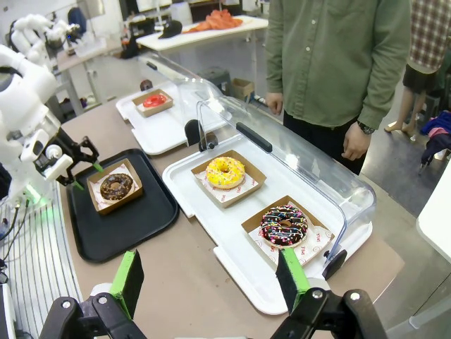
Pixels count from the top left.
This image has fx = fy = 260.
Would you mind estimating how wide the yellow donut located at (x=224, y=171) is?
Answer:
Around 9.1 cm across.
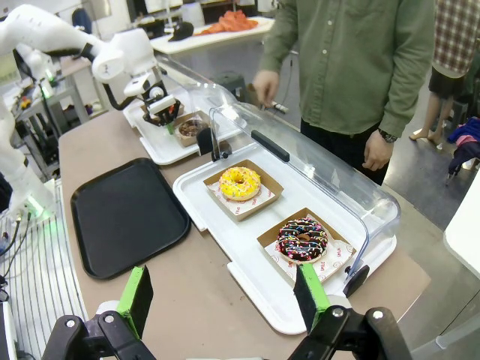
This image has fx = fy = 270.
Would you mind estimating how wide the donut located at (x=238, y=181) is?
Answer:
Around 8.9 cm across.
